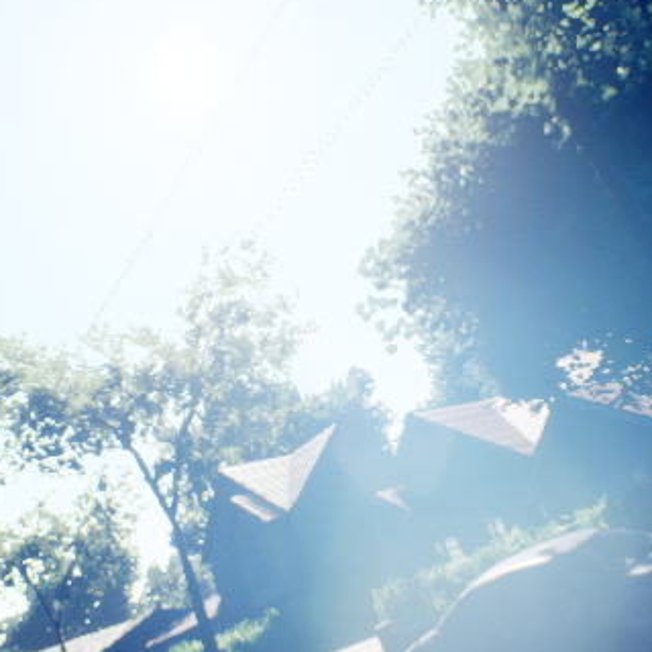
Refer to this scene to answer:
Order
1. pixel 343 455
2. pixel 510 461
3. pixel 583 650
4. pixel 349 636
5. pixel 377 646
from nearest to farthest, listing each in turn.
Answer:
1. pixel 583 650
2. pixel 377 646
3. pixel 510 461
4. pixel 349 636
5. pixel 343 455

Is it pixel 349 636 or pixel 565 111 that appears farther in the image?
pixel 349 636

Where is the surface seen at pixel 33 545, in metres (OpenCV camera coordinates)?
(-22.34, 16.96, 49.96)

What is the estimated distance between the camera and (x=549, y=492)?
23224 millimetres

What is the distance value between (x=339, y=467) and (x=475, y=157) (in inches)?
1126

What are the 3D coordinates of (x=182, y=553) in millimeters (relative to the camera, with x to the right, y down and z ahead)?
(-5916, 9506, 26785)

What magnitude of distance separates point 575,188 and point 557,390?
4.83 metres

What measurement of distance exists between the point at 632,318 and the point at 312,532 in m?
26.5

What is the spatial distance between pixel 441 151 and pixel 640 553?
8.14 metres

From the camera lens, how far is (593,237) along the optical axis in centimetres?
1018

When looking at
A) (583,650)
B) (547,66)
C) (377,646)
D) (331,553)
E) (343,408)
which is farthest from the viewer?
(343,408)

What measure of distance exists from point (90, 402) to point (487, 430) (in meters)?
16.7

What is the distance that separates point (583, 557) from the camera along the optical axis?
24.4ft

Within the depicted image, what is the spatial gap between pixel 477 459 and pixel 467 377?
38988 mm

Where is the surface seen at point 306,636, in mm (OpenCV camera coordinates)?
(-817, 13799, 28112)

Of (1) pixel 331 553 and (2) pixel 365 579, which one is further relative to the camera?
(1) pixel 331 553

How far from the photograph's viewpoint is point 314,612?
94.2ft

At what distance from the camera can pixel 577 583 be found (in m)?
7.26

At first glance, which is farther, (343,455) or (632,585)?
(343,455)

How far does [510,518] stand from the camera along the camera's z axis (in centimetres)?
2449

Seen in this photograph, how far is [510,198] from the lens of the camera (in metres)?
12.2

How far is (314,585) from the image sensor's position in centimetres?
3363

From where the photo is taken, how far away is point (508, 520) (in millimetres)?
24560
